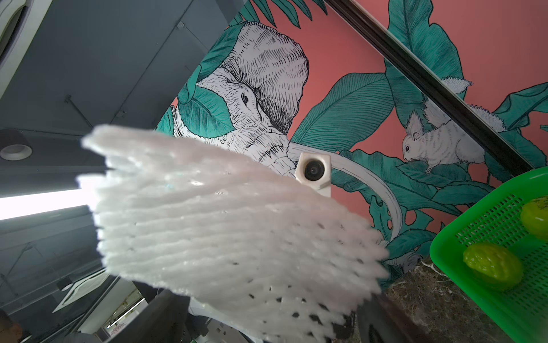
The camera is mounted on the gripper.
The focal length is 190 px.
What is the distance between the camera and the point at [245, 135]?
about 0.661 metres
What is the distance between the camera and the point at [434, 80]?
about 0.545 metres
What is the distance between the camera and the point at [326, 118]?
about 0.617 metres
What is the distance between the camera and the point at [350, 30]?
about 0.588 metres
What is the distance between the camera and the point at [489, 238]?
about 0.394 metres
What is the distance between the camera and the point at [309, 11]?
about 0.601 metres
